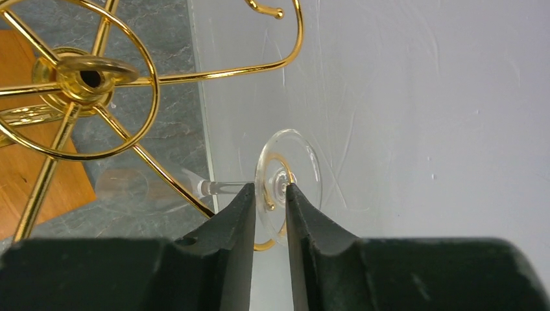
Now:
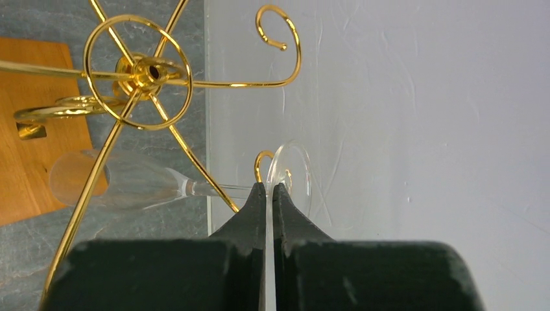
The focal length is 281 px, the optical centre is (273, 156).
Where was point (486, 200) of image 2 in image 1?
[526, 174]
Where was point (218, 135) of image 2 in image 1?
[215, 115]
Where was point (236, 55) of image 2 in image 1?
[225, 23]
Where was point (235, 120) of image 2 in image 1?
[231, 98]
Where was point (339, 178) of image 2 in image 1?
[352, 156]
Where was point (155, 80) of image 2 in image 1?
[93, 89]
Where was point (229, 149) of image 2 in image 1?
[228, 130]
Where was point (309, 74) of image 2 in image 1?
[309, 39]
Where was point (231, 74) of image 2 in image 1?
[222, 47]
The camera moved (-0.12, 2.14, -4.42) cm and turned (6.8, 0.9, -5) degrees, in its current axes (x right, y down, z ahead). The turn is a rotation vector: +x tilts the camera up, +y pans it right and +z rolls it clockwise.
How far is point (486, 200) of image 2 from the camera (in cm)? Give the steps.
Match in image 1: (526, 174)
Lens distortion: small
With the camera's turn undone = (526, 174) rotated by (-6.8, -0.9, 5) degrees = (519, 229)
Parallax in x = 519 - 486 = 33 px
Pixels from centre = 519 - 273 = 246 px
Depth = (focal length · move right - pixels from centre · move ahead) / parallax = (281 · (-0.12) - 246 · (-4.42)) / 33 = (-33.72 - (-1087.32)) / 33 = 1053.6 / 33 = 31.9 cm
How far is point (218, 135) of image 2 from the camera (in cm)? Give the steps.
Match in image 1: (215, 115)
Lens distortion: small
With the camera's turn undone = (215, 115) rotated by (-6.8, -0.9, 5) degrees = (213, 143)
Parallax in y = 143 - 135 = 8 px, too small to triangulate
Depth by eye ≈ 57.9 cm
